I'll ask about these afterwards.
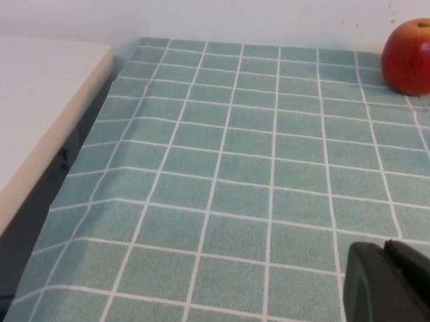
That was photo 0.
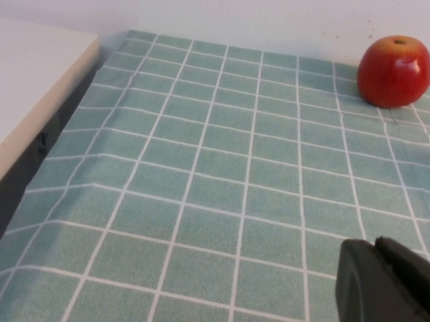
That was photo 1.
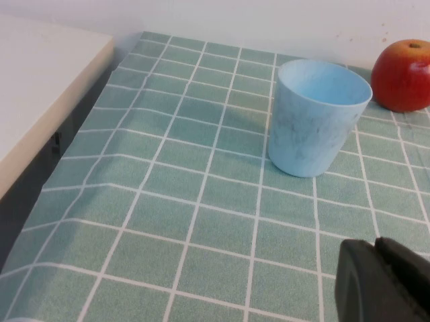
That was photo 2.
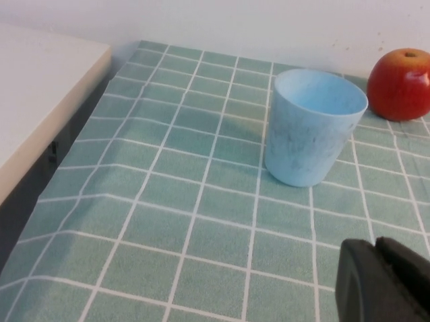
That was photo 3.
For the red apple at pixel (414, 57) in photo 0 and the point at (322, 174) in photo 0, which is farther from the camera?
the red apple at pixel (414, 57) in photo 0
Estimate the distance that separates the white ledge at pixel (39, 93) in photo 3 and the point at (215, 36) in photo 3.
approx. 268 mm
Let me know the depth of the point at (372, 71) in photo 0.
approx. 558 mm
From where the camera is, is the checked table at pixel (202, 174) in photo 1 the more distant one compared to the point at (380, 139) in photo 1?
no
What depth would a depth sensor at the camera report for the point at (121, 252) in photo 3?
approx. 309 mm
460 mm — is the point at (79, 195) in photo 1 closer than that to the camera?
yes
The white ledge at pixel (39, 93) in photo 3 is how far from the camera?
approx. 470 mm
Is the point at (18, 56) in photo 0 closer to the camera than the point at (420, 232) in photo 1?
no
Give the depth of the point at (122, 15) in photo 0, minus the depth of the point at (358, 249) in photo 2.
505 mm
